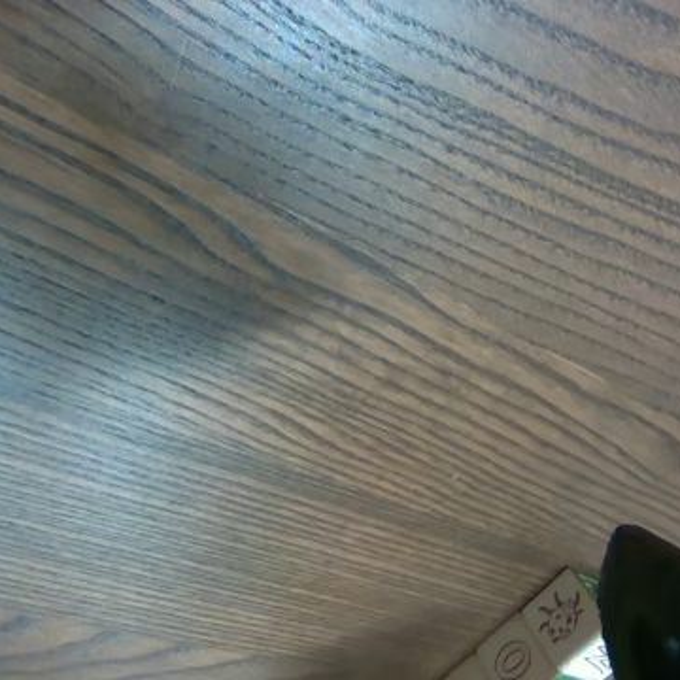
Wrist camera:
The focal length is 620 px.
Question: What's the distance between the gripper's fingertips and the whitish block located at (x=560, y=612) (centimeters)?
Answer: The separation between the fingertips and the whitish block located at (x=560, y=612) measures 22 centimetres.

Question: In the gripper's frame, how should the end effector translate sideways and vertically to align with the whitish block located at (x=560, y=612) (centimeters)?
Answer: To line the gripper up with the whitish block located at (x=560, y=612) in its own frame, it should move 12 centimetres to the right and 14 centimetres down.

